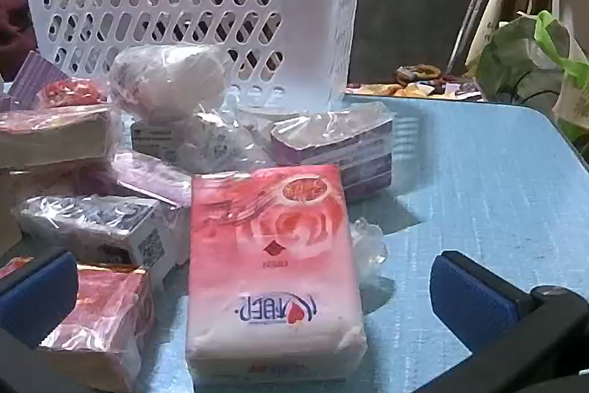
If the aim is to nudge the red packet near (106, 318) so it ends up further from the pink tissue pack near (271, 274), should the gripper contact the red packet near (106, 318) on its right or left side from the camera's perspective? Right
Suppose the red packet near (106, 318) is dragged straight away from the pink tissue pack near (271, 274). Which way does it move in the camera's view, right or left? Left
